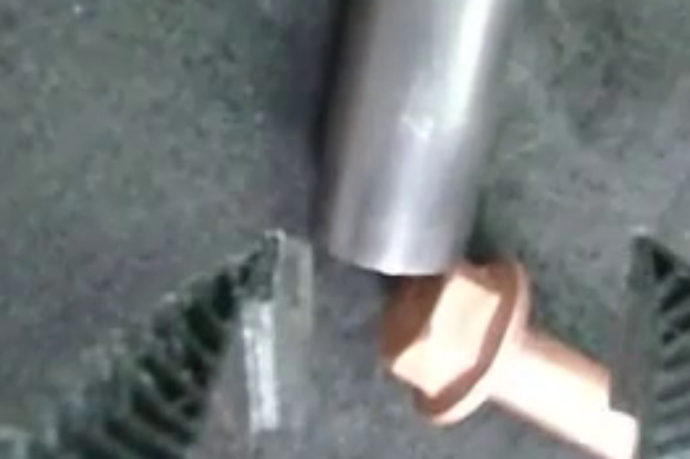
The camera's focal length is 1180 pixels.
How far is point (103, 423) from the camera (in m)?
0.101
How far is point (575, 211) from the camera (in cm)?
15.7
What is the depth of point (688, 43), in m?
0.152
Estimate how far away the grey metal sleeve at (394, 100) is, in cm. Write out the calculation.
Real size ≈ 2.0 cm
Edges: (331, 86), (493, 123)
Apparent size = √((493 − 331)² + (123 − 86)²) = 166 px
Depth = focal length × real size ÷ apparent size = 1180 × 2.0 ÷ 166 = 14.2 cm
